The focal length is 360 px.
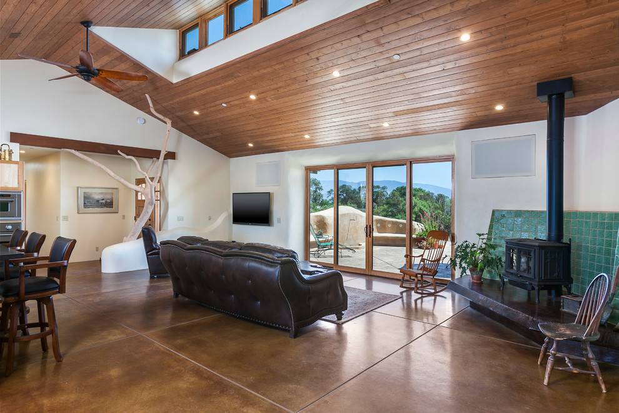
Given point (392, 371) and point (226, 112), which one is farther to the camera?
point (226, 112)

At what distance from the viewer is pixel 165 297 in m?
5.36

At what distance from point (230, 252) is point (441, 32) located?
3300 mm

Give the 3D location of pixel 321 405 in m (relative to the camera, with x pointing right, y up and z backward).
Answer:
(0.08, -1.35, -2.47)

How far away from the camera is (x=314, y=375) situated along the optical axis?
291 cm

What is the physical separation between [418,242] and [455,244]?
0.81 m

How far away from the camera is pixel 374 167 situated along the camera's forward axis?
24.6 feet

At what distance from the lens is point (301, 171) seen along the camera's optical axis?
28.9 ft

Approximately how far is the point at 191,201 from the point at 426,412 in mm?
7758

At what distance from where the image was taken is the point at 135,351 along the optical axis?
3348mm

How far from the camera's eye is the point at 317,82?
544 cm

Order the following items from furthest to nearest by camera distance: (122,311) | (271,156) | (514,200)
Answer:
(271,156) > (514,200) > (122,311)

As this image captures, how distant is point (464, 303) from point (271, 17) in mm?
4823

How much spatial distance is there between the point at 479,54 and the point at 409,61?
0.80 meters

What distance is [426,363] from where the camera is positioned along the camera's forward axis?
3.15 meters

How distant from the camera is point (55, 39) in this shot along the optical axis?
5.71 metres

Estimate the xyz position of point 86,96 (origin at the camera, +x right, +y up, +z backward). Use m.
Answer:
(-4.49, 2.22, -7.34)

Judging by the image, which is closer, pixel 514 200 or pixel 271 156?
pixel 514 200

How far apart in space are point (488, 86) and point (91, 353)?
5.34 metres

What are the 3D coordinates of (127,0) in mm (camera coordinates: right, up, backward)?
(-2423, 2730, -4844)

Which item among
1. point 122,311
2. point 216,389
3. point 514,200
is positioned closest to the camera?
point 216,389

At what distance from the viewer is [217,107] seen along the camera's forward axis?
23.0ft

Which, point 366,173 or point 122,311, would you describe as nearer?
point 122,311
